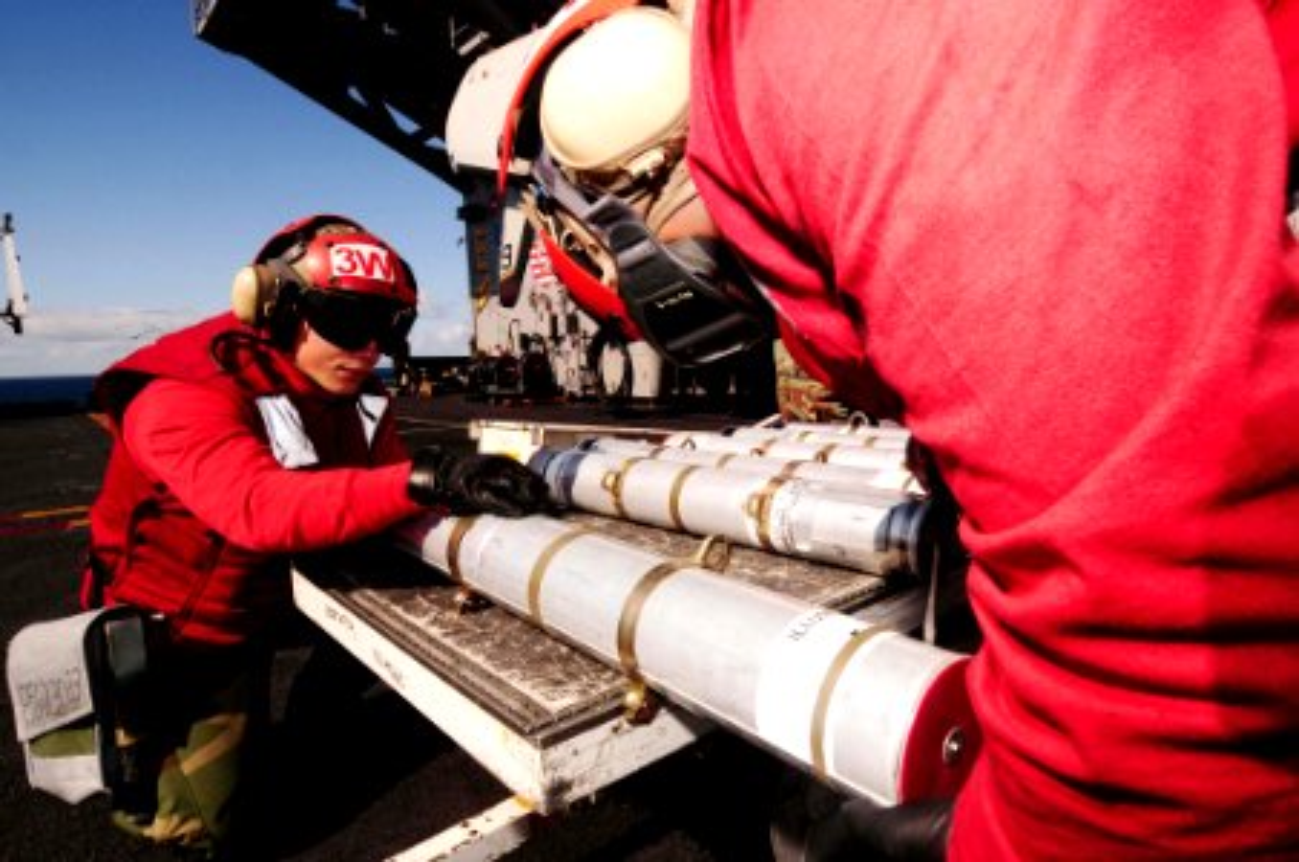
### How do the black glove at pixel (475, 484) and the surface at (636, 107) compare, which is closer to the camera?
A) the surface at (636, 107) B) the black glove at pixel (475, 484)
A

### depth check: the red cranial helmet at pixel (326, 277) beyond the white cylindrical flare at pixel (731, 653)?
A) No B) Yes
B

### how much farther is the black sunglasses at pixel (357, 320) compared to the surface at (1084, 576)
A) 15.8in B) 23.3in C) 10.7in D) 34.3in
D

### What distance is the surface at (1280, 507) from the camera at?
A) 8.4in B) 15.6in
B

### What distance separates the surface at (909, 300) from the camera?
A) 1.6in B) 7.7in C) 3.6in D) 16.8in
D

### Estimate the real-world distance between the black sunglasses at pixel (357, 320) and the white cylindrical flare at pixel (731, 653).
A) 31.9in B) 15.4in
A

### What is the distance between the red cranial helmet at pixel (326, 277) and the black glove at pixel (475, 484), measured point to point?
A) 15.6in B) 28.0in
A

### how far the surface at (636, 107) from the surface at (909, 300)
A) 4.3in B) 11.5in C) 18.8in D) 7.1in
B

